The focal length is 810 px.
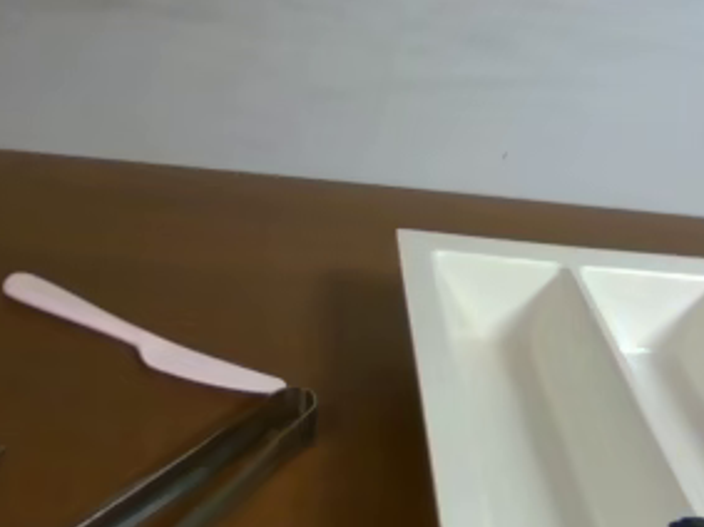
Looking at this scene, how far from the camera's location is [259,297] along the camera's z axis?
1.535ft

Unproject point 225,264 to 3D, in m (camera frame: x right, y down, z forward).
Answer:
(-0.079, 0.001, 0.496)

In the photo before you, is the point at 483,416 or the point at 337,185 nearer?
the point at 483,416

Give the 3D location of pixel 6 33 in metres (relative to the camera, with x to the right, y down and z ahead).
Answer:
(-0.255, -0.170, 0.578)

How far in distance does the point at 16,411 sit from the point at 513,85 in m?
0.418

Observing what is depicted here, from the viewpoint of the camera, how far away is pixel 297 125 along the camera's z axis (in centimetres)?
61.6

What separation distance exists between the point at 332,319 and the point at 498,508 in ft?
0.500

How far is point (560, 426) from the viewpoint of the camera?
39.1 cm

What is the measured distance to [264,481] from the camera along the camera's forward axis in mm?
337

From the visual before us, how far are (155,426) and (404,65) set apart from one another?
0.347 metres

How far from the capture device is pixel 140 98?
60.3 centimetres

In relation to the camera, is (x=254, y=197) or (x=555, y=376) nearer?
(x=555, y=376)

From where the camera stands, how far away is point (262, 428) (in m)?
0.361

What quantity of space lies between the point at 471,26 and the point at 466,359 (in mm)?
266

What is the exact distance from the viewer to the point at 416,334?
1.181 feet

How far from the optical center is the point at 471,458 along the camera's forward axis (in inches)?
11.43

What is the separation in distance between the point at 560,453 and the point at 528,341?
8.2cm

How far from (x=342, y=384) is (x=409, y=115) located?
0.274 m

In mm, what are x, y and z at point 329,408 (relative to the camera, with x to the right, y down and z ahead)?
(-11, 70, 385)

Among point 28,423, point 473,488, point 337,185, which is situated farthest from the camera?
point 337,185

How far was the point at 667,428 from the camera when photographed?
40.8cm

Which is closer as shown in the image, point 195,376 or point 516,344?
point 195,376

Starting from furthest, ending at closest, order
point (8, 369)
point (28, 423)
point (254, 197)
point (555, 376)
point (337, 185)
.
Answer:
1. point (337, 185)
2. point (254, 197)
3. point (555, 376)
4. point (8, 369)
5. point (28, 423)
